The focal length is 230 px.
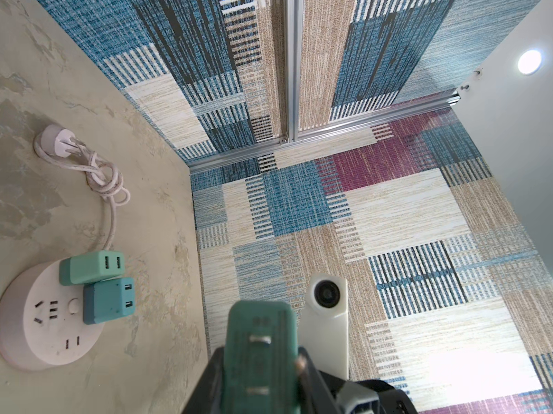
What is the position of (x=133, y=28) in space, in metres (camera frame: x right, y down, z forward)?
(-0.258, -0.300, 0.392)

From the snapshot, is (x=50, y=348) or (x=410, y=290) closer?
(x=50, y=348)

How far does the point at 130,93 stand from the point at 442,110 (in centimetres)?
95.0

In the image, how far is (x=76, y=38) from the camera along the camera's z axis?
37.6 centimetres

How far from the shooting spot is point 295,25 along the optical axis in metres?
0.437

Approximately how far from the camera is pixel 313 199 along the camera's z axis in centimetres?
77.2

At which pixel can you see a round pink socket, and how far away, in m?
[46, 329], 0.208 m

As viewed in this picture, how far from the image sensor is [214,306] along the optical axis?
710 millimetres

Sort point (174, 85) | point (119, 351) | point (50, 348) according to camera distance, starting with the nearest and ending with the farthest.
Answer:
1. point (50, 348)
2. point (119, 351)
3. point (174, 85)

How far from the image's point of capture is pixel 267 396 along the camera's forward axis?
7.8 cm

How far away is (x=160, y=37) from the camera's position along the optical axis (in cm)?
41.8

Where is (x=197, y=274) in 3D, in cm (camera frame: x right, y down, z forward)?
(-23.4, 18.5, 67.4)

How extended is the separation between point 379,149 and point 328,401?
2.747 feet

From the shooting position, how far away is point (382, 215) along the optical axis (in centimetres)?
74.1

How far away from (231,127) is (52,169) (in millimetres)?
489

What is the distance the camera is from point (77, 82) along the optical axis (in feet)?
1.129

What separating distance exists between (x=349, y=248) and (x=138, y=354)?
57.7 cm

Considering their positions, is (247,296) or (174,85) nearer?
(174,85)
